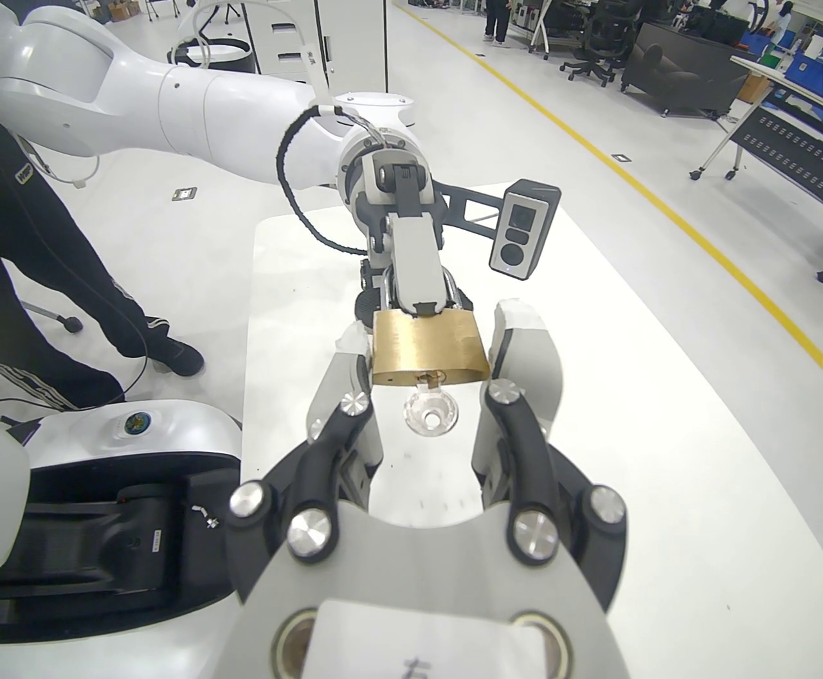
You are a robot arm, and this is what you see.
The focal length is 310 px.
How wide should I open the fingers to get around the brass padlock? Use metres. 0.027
